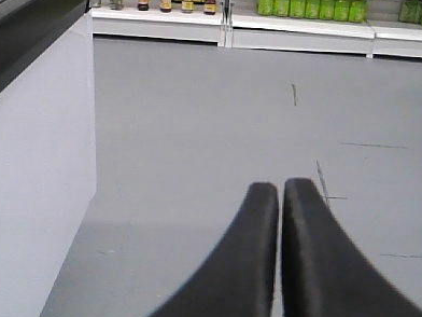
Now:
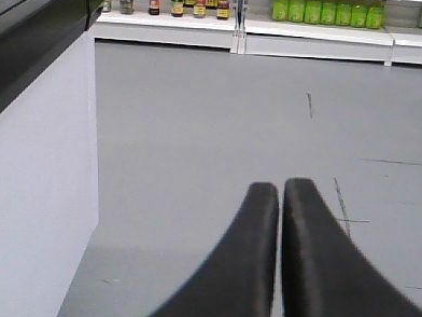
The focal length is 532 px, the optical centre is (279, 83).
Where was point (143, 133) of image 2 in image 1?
[135, 120]
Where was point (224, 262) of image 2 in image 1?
on the gripper
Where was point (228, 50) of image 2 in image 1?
[216, 43]
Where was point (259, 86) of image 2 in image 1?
[246, 77]
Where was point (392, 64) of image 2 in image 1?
[374, 56]
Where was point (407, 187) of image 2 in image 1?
[384, 167]
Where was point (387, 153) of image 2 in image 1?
[366, 138]
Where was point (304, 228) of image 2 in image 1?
on the gripper
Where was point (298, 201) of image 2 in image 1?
on the gripper
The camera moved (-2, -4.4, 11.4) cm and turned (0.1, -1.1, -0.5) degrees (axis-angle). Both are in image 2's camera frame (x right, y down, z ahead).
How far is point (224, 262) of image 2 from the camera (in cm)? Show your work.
Match in image 1: it moves with the camera, so can't triangulate
Depth by eye: about 8.3 cm
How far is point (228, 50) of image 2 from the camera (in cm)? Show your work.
Match in image 1: (216, 43)
Lens distortion: small
Corrected for the turn = (216, 43) rotated by (-0.1, 1.1, 0.5) degrees = (227, 44)
Shift in y = 44 - 50 = -6 px, too small to triangulate
Depth by eye: about 309.4 cm
